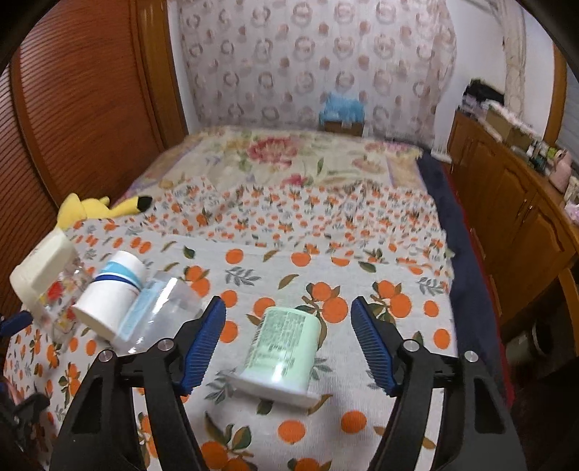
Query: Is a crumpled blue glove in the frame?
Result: no
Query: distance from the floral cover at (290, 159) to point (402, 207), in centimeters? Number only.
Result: 52.3
